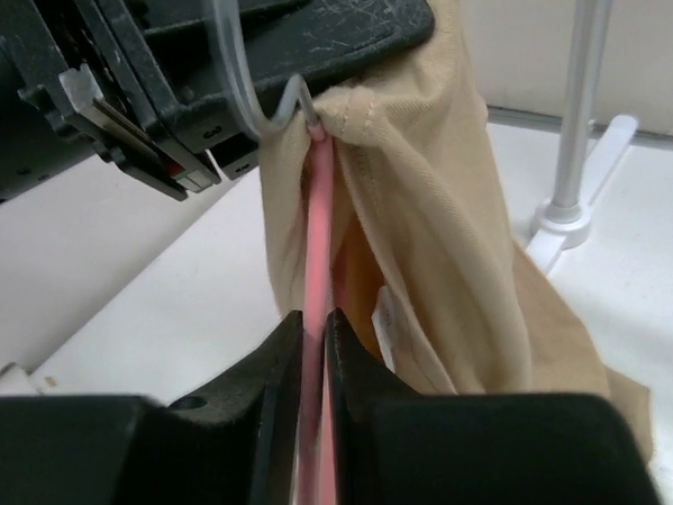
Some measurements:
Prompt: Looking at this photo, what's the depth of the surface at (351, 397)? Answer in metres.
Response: 0.077 m

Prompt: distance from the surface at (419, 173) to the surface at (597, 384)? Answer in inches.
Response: 12.7 in

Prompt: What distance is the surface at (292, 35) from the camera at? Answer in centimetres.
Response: 12.9 cm

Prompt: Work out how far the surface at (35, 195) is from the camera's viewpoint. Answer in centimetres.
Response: 57.6 cm

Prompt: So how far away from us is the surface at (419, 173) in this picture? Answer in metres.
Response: 0.138 m

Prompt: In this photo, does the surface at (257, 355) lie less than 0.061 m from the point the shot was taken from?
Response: No

